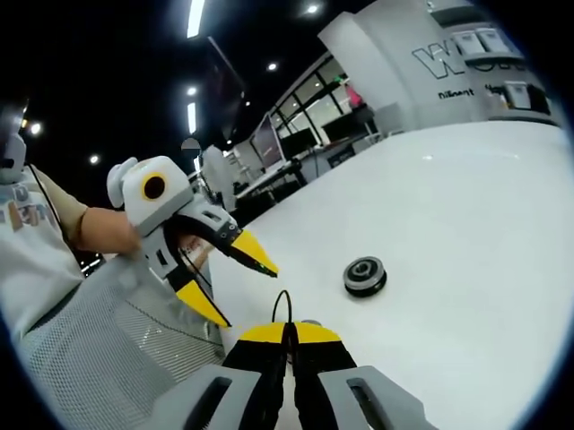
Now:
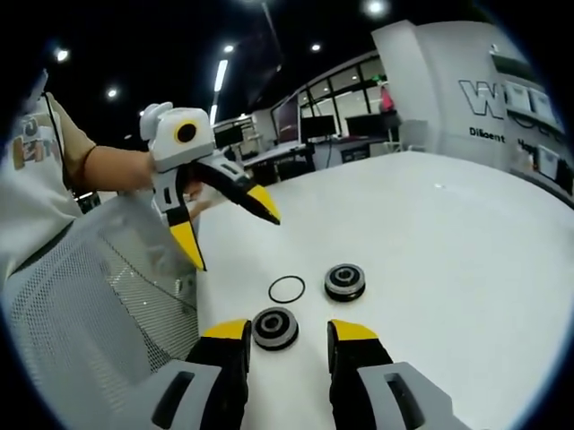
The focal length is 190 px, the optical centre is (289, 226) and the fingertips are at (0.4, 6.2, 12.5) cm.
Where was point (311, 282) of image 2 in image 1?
[330, 286]
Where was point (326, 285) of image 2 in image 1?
[346, 284]
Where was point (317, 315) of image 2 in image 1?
[342, 316]
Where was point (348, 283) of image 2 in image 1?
[367, 276]
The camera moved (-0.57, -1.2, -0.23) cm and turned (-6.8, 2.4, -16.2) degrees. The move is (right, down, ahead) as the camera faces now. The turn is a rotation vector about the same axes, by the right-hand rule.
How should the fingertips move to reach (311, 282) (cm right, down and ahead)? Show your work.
Same point in image 1: (330, 286)
Lens distortion: too large to triangulate
Depth by eye ≈ 21.2 cm
Right of the camera ≈ 2.6 cm
Down from the camera ≈ 6.4 cm
From the fingertips = (right, down, depth) - fingertips = (2.6, 6.4, 21.2) - (0.4, 6.2, 12.5) = (2.2, 0.2, 8.7) cm
Would closing now pinch that exact spot? no
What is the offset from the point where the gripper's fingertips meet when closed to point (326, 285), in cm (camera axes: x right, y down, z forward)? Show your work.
Same point in image 1: (346, 284)
Lens distortion: too large to triangulate
Depth by eye ≈ 18.4 cm
Right of the camera ≈ 3.8 cm
Down from the camera ≈ 5.9 cm
From the fingertips = (right, down, depth) - fingertips = (3.8, 5.9, 18.4) - (0.4, 6.2, 12.5) = (3.4, -0.3, 5.9) cm
Would closing now pinch that exact spot? no
